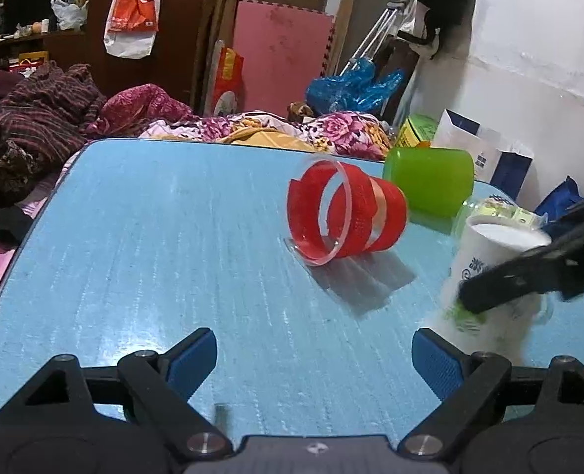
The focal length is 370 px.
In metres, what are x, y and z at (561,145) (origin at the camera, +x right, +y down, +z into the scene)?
(0.714, -0.255, 0.771)

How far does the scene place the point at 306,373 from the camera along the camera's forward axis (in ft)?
0.613

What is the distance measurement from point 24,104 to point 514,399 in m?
1.226

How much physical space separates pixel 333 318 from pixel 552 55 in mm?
1080

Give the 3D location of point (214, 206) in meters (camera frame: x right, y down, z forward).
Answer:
(-0.065, -0.026, 0.306)

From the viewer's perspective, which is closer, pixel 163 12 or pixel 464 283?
pixel 464 283

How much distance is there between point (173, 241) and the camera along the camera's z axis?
25.6cm

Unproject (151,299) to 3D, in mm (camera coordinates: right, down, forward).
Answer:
(-84, 37, 208)

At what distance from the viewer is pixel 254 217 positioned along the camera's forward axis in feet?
1.001

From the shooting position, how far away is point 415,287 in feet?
0.878

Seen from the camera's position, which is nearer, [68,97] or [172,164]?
[172,164]

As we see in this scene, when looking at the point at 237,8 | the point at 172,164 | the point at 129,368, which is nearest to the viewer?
the point at 129,368

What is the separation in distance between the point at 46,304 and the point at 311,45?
2.905m

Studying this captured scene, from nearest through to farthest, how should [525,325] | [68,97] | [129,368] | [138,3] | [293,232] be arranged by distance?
[129,368] → [525,325] → [293,232] → [68,97] → [138,3]

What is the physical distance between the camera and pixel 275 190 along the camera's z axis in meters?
0.351

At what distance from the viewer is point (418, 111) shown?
1534mm

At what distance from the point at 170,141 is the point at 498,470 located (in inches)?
16.83

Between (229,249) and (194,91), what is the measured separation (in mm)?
2377

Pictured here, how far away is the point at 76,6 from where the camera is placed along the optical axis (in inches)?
73.29

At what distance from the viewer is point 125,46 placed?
1951 mm

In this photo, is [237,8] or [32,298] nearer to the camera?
[32,298]

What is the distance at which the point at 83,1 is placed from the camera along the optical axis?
1932 mm

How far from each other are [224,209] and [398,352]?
0.180m
